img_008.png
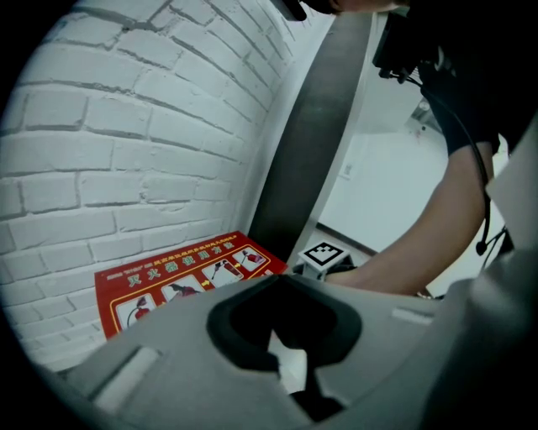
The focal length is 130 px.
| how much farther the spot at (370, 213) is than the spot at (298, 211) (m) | 2.023 |
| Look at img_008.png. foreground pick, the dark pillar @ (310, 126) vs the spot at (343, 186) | dark pillar @ (310, 126) |
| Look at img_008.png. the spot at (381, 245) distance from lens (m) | 2.393 |
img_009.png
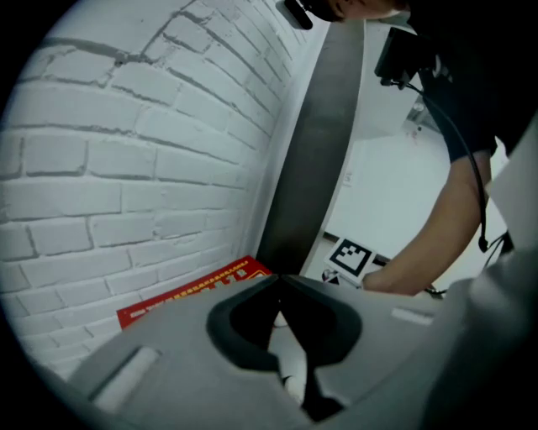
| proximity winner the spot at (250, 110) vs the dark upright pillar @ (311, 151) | spot at (250, 110) |
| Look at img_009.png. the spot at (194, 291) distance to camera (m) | 0.210 |
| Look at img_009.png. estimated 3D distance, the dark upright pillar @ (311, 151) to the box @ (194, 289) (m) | 0.505 |
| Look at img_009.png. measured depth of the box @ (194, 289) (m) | 0.217 |
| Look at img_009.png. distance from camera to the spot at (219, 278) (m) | 0.266 |
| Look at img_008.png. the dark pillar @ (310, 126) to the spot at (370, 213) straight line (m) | 3.003 |
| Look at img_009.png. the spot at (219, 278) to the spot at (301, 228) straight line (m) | 0.300 |
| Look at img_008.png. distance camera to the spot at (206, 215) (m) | 0.351 |
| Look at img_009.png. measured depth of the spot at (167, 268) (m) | 0.243 |
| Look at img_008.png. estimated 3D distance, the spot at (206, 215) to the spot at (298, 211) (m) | 0.292 |
